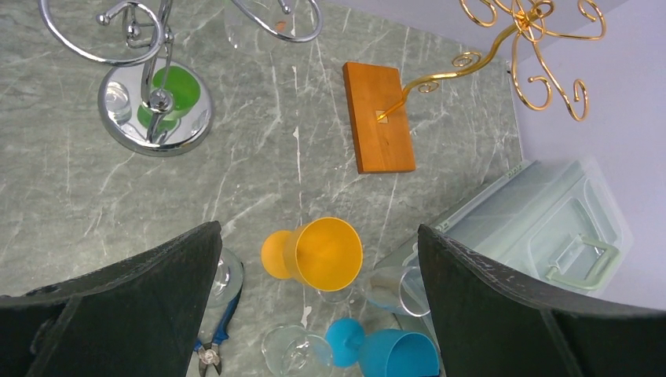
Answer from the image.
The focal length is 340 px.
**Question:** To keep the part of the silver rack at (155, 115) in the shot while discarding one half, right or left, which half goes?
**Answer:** right

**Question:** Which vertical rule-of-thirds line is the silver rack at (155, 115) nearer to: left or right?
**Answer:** left

